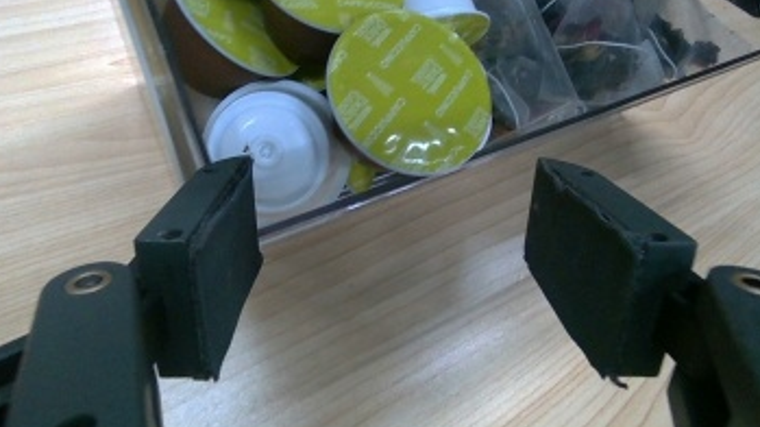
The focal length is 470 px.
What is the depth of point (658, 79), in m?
0.201
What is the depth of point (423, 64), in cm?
14.4
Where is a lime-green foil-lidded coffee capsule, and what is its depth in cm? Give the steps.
Position in the image: (410, 96)
Edge pixels: (352, 25), (465, 161)
Size in pixels = √((465 - 352)² + (161 - 25)²) = 177 px
Real size ≈ 5.3 cm
Depth = focal length · real size / size in pixels = 470 · 5.3 / 177 = 14.1 cm
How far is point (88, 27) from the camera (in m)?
0.287
